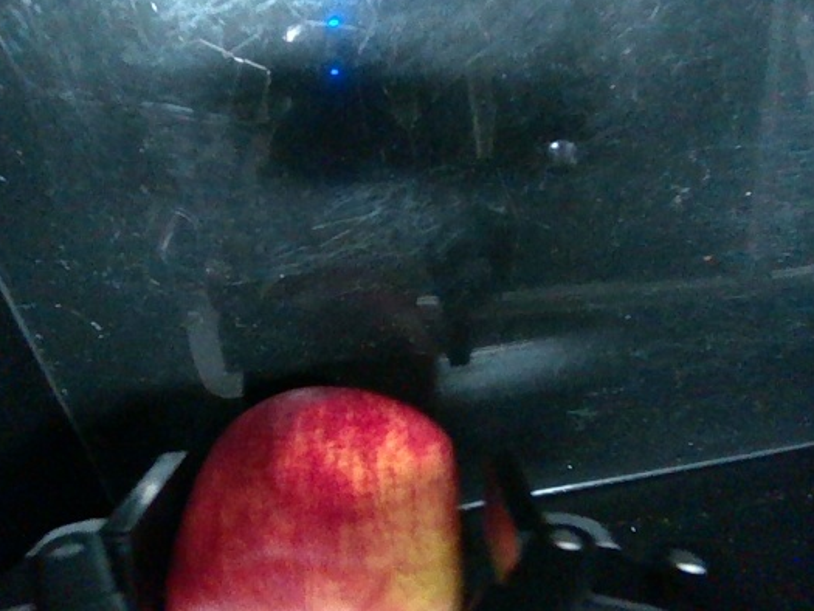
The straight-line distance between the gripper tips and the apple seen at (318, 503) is three centimetres.
